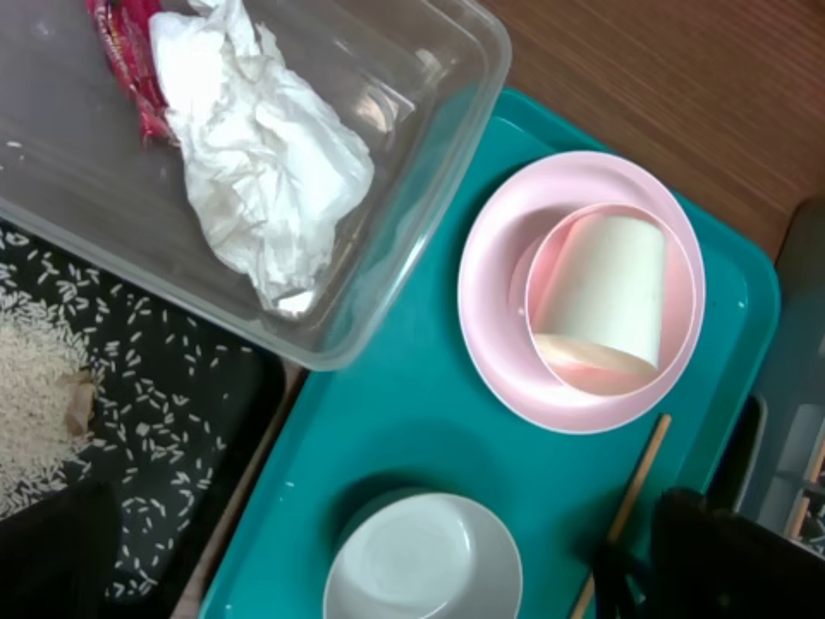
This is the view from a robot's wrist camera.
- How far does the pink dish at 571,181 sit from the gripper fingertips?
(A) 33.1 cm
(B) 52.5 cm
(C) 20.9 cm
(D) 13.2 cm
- A
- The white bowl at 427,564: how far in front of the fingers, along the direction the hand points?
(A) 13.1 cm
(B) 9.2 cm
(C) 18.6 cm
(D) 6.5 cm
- C
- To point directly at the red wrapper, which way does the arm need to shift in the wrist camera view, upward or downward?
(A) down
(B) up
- B
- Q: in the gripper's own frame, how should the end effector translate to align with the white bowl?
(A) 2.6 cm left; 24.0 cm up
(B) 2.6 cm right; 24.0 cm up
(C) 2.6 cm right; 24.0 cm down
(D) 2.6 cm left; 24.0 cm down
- C
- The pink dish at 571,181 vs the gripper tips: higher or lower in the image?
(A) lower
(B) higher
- B
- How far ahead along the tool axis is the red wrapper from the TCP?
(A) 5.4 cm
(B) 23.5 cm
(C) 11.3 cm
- B
